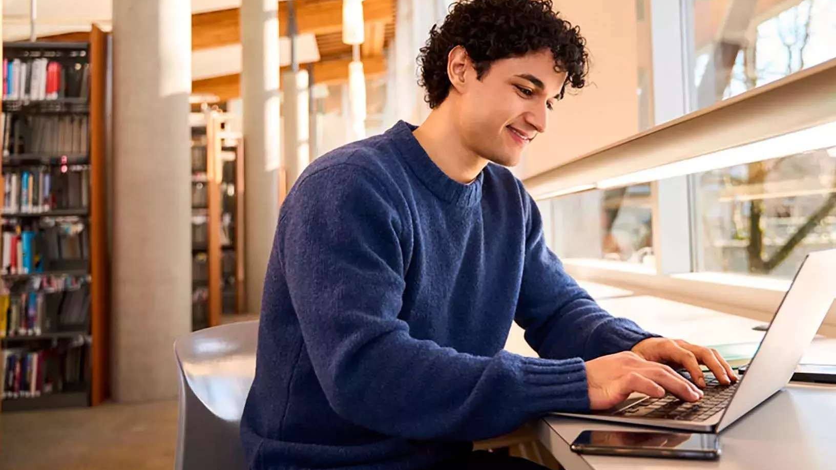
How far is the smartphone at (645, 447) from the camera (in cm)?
85.4
